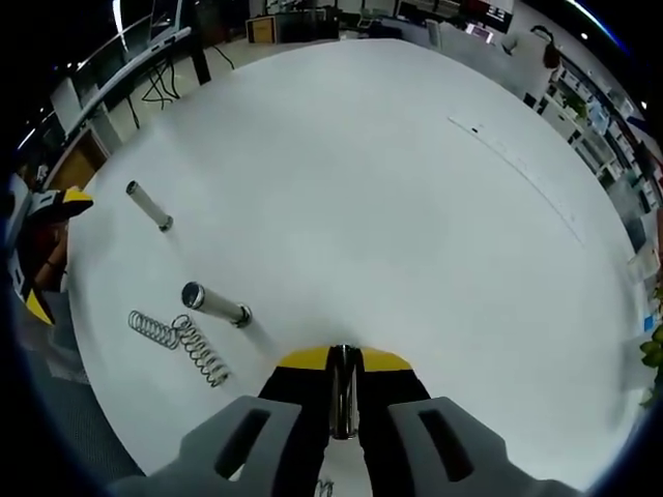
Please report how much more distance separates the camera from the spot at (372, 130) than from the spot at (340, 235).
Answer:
0.056 m
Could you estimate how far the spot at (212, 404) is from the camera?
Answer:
0.103 m
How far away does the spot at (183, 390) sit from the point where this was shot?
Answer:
0.103 m
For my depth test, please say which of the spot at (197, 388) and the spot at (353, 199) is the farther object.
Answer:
the spot at (353, 199)
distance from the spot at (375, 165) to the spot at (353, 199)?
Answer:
0.048 m
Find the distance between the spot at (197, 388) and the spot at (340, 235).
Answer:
0.153 m
